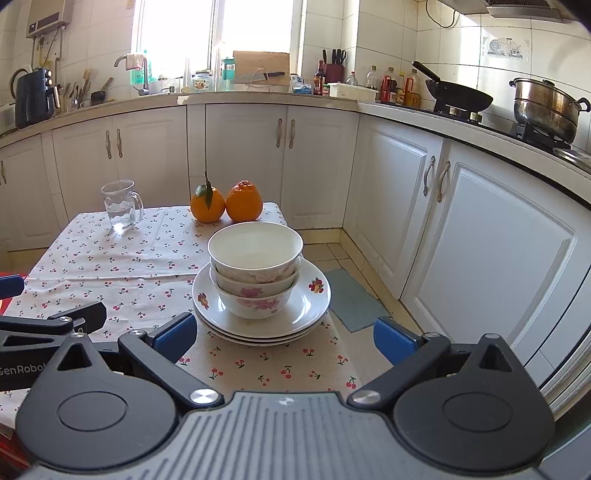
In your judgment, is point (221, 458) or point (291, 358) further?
point (291, 358)

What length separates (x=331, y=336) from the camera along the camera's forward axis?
1.147 ft

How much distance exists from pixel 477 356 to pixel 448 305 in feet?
2.915

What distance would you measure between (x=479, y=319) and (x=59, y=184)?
1.919 m

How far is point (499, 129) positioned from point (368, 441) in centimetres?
139.5

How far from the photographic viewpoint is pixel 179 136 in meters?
1.134

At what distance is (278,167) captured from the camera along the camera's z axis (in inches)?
52.30

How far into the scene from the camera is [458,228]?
73.9 centimetres

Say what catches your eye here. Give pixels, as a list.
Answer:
- bowls (255, 267)

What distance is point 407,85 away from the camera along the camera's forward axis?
133.2cm

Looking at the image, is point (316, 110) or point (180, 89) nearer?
point (316, 110)

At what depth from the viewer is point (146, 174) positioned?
118.5cm

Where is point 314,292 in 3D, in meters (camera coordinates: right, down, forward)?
(0.040, 0.054, 0.381)

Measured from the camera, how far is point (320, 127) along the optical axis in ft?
4.111

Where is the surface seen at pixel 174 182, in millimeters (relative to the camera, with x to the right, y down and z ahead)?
(-553, -351, 1249)

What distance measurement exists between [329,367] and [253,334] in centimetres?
10.0

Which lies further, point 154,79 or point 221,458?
point 154,79

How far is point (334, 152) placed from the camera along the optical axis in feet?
4.402
